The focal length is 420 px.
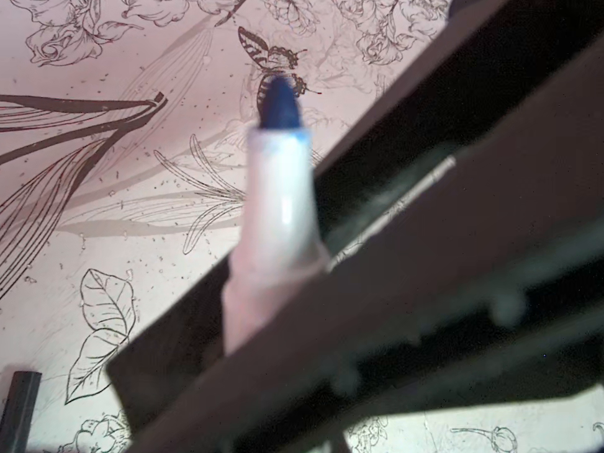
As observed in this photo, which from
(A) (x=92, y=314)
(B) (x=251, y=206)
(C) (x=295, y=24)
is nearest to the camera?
(B) (x=251, y=206)

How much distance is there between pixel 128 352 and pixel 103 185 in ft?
0.754

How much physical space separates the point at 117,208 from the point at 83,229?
2.3 centimetres

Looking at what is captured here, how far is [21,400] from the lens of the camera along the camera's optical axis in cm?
20.3

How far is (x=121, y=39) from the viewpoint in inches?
11.84

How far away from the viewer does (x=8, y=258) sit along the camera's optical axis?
8.96 inches

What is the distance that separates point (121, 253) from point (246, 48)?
19.5 cm

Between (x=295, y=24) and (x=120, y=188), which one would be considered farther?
(x=295, y=24)

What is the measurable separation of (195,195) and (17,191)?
0.106m

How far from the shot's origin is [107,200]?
259 mm

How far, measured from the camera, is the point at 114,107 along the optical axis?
28.1cm

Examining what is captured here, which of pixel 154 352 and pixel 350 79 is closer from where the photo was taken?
pixel 154 352

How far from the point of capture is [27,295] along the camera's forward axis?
22.6cm

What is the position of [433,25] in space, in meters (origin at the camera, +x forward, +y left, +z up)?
(0.466, -0.147, 0.215)

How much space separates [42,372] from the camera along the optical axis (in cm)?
21.9

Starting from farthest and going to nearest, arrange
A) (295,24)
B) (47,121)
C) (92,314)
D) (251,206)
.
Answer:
1. (295,24)
2. (47,121)
3. (92,314)
4. (251,206)

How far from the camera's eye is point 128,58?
29.8 centimetres

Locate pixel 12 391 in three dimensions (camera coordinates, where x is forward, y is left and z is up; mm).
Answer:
(204, 142, -75)

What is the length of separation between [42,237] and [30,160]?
4.9 centimetres

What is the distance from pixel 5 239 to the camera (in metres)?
0.230

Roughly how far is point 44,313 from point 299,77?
0.254m

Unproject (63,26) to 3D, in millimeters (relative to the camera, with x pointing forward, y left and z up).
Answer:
(285, 176, 138)

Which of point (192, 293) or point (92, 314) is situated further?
point (92, 314)
